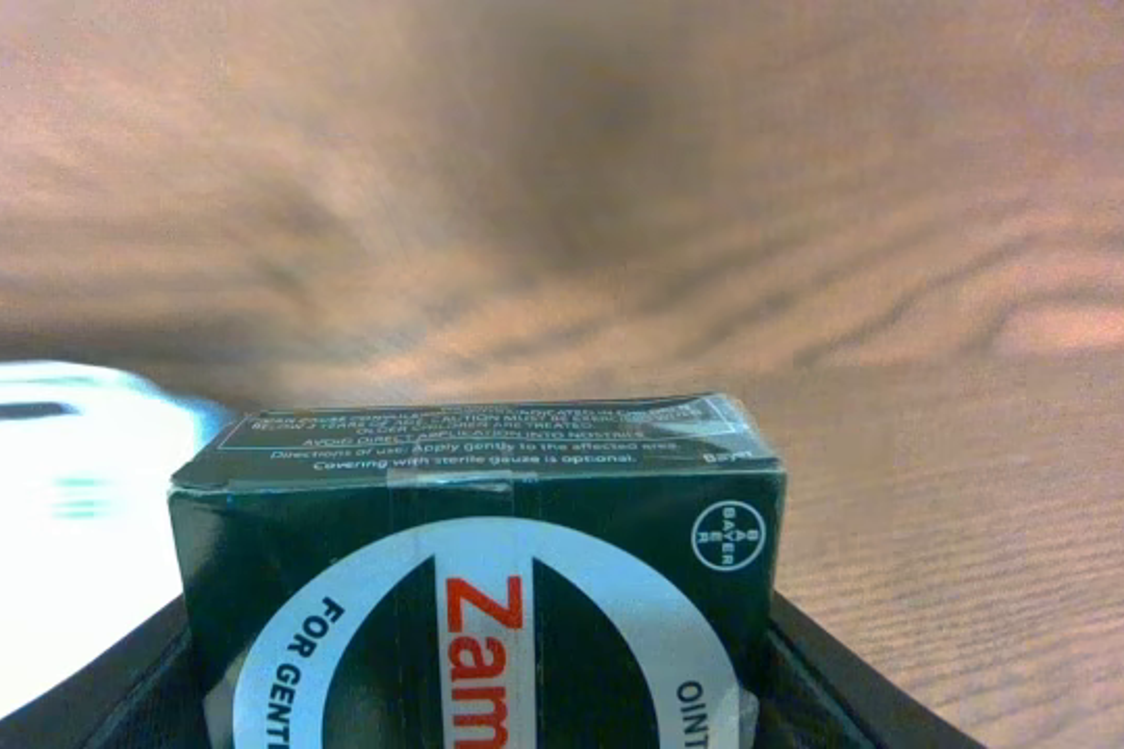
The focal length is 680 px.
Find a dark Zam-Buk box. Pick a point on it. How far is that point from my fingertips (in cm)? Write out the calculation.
Where the fingertips would meet: pixel (485, 619), depth ~ 9.5 cm
Dark Zam-Buk box: pixel (477, 571), depth ~ 6.9 cm
Forward = object depth - fingertip depth = 6.9 - 9.5 = -2.6 cm
Right of the fingertips ~ -0.1 cm
Down from the fingertips ~ -1.4 cm
Distance = sqrt(forward**2 + right**2 + down**2) = sqrt((-2.6)**2 + (-0.1)**2 + (-1.4)**2) = 3.0 cm
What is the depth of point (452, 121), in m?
0.26
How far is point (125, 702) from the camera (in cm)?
6.0
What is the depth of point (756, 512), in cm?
6.8
